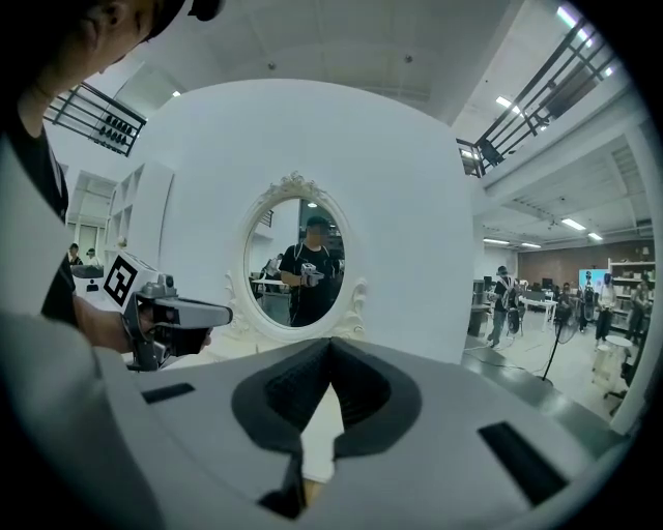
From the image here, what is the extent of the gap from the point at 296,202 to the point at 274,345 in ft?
2.10

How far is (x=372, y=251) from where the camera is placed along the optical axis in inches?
23.41

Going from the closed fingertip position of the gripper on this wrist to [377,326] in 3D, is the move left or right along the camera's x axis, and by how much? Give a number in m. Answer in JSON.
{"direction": "right", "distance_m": 0.198}

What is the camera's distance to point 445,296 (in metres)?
0.57

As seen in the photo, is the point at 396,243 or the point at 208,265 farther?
the point at 208,265

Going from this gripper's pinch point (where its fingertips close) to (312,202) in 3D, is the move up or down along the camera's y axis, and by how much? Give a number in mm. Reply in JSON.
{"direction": "up", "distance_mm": 308}

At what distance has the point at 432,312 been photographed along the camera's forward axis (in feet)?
1.88

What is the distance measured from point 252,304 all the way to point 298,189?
0.55m

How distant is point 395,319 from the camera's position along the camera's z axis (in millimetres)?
583

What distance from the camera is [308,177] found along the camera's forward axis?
0.62m

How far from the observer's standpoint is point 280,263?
678 mm

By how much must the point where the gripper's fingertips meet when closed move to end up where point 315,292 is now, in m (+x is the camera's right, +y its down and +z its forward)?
(-0.055, 0.077, 0.546)

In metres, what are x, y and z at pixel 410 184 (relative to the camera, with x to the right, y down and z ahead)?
(0.348, -0.333, 0.590)

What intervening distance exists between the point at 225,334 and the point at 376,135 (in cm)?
121.8

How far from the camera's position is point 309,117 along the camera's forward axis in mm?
640

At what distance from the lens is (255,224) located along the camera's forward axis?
2.208 ft

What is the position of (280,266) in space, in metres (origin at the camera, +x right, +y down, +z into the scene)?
(-0.223, 0.021, 0.678)

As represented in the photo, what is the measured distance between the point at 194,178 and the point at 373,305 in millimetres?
1212

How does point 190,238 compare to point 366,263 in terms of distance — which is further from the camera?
point 190,238

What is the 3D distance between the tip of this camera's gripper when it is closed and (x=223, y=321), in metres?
0.17

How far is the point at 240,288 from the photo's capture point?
0.65 meters

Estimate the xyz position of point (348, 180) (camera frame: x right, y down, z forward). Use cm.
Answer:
(7.7, -33.9, 60.6)

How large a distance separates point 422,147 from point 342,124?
406 mm

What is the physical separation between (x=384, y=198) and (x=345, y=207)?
0.554 feet
